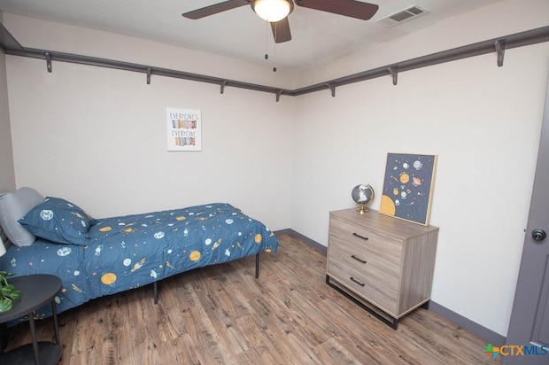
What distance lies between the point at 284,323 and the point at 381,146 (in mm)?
1928

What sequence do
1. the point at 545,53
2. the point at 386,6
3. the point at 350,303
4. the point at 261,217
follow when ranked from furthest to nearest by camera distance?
the point at 261,217
the point at 350,303
the point at 386,6
the point at 545,53

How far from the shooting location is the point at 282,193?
4.04 metres

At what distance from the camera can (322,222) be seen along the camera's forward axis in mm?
3513

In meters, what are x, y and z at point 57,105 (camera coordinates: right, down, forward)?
(-2.08, -0.73, 2.46)

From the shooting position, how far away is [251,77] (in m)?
3.50

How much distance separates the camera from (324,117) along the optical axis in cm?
337

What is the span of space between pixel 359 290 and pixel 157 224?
2.03 meters

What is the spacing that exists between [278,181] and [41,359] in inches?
119

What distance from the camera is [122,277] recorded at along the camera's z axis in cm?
208

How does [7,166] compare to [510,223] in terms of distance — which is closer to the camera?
[510,223]

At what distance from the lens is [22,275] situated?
1.75 m

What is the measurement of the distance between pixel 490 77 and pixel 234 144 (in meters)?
2.70

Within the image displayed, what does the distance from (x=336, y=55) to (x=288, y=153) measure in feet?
4.98

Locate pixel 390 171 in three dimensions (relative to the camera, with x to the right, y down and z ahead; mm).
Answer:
(1160, -111, 2536)

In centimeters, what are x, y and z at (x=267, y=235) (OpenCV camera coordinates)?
(-7, 57, 280)

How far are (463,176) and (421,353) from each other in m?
1.36

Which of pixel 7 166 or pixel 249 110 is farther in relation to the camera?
pixel 249 110

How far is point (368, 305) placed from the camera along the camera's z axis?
2.31 meters

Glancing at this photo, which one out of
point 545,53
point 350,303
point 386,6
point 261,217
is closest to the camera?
point 545,53

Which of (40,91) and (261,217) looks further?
(261,217)

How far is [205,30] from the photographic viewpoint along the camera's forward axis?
2.53 meters

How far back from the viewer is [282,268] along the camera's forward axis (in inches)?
119
